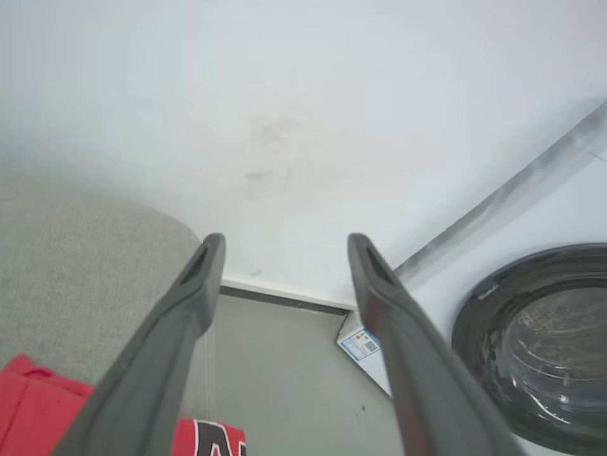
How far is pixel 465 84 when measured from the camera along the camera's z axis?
0.49m

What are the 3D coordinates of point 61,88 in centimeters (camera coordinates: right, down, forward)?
(-32.4, -18.7, 38.2)

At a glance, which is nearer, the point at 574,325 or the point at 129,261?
the point at 129,261

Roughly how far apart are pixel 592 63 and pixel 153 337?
0.72 m

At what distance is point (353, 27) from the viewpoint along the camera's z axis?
411 millimetres

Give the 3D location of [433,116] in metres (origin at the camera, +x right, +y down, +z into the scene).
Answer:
(0.216, -0.187, 0.526)

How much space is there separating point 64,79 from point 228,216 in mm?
324

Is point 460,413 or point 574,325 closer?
point 460,413

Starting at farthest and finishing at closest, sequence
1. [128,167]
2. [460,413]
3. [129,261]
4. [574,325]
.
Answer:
[574,325], [128,167], [129,261], [460,413]

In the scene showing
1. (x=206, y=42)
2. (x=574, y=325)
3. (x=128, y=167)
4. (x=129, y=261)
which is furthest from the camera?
(x=574, y=325)

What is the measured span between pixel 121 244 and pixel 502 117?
62.3 centimetres

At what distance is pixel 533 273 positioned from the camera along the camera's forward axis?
1.749 feet

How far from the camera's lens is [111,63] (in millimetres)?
377

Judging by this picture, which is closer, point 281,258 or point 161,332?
point 161,332

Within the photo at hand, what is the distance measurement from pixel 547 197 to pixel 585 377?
1.212 feet

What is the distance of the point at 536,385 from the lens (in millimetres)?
616

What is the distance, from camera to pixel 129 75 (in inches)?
15.48

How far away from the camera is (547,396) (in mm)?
610

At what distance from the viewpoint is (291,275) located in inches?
29.41

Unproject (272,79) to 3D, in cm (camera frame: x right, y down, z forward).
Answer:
(-4.5, -21.2, 43.5)

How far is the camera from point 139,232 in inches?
13.57

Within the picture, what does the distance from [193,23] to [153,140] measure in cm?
17.8

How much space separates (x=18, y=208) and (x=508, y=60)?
0.66 m
